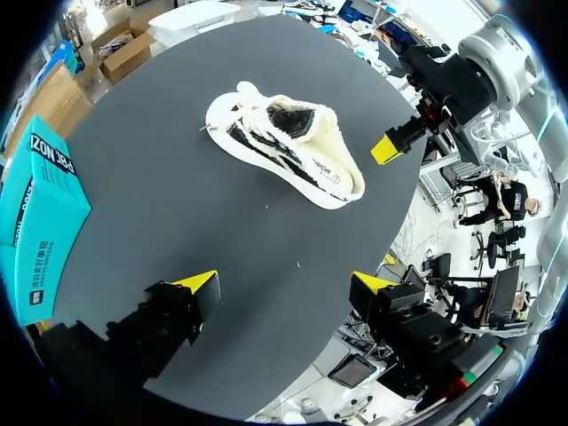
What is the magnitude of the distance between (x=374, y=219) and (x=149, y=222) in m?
0.370

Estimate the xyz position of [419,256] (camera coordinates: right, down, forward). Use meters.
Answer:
(1.225, 0.443, 1.363)

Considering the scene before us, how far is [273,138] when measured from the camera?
0.198m

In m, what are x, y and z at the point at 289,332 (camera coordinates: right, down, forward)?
(0.006, 0.189, 0.242)

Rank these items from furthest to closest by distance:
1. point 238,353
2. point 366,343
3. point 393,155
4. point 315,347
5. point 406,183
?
1. point 366,343
2. point 406,183
3. point 315,347
4. point 238,353
5. point 393,155

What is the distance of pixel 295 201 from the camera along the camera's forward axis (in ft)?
0.921

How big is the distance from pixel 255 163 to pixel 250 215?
0.076m

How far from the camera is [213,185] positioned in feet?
0.826

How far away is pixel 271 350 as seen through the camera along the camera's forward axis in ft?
0.750

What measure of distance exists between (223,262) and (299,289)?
117 mm

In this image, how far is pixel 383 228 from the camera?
0.321 metres

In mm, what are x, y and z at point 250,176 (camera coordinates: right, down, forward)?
(-51, -48, 269)

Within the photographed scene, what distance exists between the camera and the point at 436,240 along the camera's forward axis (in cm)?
148.0

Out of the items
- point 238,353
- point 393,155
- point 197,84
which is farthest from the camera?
point 197,84

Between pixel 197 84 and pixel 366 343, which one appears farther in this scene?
pixel 366 343

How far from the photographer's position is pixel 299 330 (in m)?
0.246

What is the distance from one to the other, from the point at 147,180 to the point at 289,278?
0.849 feet

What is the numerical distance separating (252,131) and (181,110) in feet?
0.538

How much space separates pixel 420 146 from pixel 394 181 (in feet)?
0.675

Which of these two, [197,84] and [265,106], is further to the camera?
[197,84]

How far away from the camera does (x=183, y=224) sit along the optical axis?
0.231 m

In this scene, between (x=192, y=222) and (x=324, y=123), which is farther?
(x=192, y=222)

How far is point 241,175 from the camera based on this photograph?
26.6 centimetres
